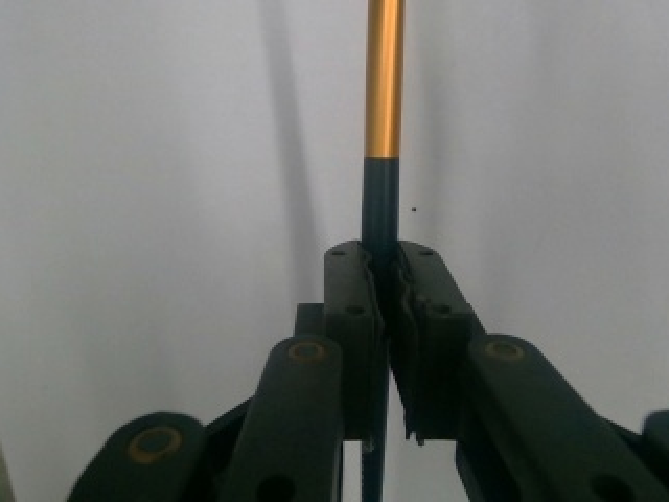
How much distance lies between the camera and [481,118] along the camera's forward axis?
14.0 centimetres

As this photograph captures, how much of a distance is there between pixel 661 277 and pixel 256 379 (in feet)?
0.45

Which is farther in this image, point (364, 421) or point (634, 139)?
point (634, 139)

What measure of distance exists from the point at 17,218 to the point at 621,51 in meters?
0.20

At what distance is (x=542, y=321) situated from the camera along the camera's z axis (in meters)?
0.15

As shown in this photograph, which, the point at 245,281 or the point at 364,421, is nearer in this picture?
the point at 364,421

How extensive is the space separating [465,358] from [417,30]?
10.7cm

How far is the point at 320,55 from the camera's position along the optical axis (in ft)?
0.46

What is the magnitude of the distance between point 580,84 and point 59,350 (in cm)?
19.0

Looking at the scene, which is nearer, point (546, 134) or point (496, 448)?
point (496, 448)

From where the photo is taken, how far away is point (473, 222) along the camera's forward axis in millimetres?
144

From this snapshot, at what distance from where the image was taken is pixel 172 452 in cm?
5.3

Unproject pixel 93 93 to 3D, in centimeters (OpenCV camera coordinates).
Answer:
(-7.6, -5.0, 14.3)

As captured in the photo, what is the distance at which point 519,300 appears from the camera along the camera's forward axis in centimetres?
14.7

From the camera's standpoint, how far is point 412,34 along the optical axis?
137 mm

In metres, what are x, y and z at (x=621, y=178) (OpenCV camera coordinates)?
(0.091, -0.023, 0.142)

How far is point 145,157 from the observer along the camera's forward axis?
14.5 centimetres
